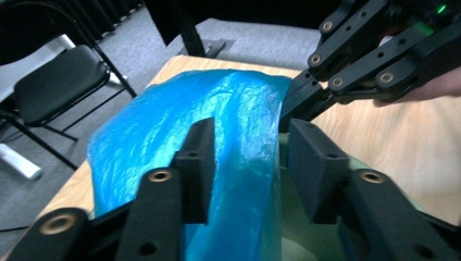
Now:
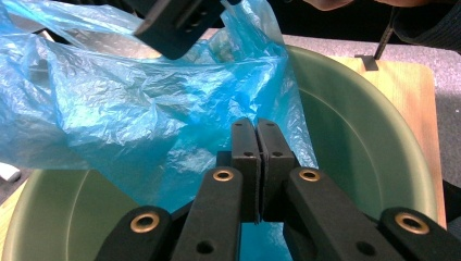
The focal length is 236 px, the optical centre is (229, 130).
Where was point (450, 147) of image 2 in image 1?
out of view
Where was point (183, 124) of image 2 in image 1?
out of view
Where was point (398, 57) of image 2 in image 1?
hidden
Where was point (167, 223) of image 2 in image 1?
on the gripper
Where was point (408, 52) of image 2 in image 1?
hidden
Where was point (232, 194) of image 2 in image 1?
on the gripper
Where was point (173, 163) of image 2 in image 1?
out of view
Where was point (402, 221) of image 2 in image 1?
on the gripper
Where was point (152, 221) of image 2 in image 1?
on the gripper
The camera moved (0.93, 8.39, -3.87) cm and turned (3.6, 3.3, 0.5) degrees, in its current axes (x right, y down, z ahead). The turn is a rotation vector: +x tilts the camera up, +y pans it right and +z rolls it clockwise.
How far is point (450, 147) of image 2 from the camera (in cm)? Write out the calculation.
In image 1: out of view, so can't triangulate
Estimated depth: about 91.6 cm
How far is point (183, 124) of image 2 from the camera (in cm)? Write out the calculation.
In image 1: out of view, so can't triangulate
Estimated depth: about 12.2 cm
